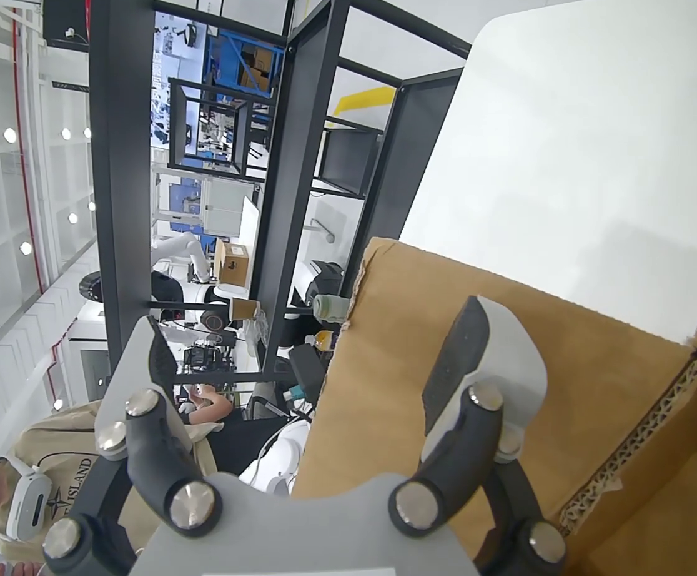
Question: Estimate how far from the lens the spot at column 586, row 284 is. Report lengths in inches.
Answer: That's 10.5 inches.

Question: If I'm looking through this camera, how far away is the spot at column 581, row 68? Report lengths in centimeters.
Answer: It's about 27.0 centimeters away.

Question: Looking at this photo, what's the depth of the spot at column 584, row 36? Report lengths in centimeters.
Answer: Roughly 26.4 centimeters from the viewpoint.

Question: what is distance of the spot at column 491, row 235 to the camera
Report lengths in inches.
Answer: Approximately 14.0 inches.

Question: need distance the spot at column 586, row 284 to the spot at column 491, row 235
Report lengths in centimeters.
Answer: Close to 11.3 centimeters.

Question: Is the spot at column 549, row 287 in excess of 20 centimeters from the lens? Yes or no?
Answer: Yes.

